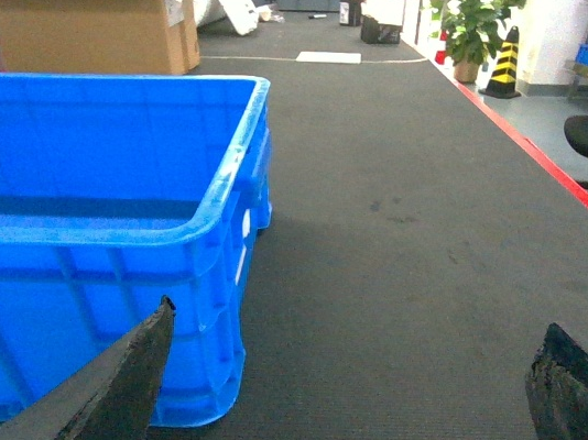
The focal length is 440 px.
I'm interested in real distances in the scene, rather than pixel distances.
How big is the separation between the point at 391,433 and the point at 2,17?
131.7 cm

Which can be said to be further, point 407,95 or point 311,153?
point 407,95

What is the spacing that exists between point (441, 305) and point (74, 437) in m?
0.424

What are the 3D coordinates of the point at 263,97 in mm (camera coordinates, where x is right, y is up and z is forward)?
(-30, 121, 439)

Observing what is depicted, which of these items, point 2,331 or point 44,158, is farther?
point 44,158

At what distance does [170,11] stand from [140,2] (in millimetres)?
75

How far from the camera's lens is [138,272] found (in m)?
0.250

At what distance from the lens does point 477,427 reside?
0.330 m

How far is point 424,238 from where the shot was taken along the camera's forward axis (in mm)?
555

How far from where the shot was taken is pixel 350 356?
1.265ft

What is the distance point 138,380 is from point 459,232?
0.543 metres

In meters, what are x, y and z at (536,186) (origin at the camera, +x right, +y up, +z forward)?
(0.385, 0.053, 0.692)

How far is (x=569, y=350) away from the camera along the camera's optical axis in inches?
3.47

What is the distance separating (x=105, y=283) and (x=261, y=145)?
8.91 inches

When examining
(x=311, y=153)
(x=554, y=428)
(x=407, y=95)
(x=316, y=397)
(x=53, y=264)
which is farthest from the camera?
(x=407, y=95)

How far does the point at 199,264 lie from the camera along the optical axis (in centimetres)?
25.1

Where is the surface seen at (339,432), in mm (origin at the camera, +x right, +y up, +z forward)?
(34, -158, 324)

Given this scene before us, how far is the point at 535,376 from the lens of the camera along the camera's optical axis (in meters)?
0.098

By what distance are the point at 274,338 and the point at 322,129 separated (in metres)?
0.586

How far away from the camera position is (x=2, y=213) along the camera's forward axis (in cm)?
55.6

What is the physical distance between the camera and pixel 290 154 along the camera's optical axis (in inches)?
31.12

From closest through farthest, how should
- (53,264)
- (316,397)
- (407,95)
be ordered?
1. (53,264)
2. (316,397)
3. (407,95)

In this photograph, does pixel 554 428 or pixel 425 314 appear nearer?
pixel 554 428
